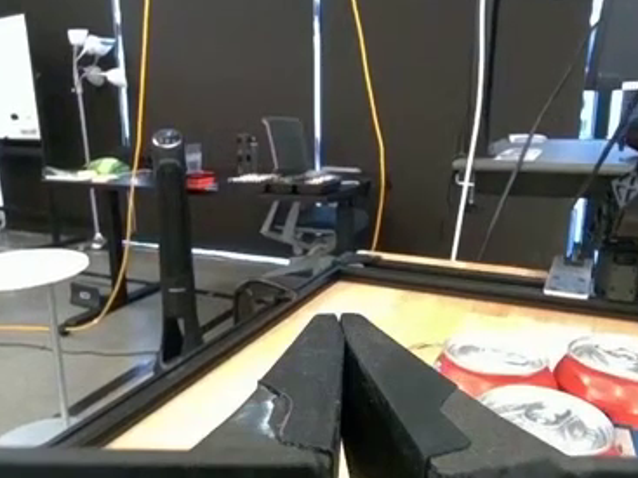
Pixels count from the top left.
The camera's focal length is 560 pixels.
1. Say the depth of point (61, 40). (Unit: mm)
About 3941 mm.
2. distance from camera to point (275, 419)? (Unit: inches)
The depth is 2.5 in.
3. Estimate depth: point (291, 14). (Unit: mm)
It's roughly 3226 mm from the lens.
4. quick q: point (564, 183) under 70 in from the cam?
Yep.
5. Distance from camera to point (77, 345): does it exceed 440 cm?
Nope.
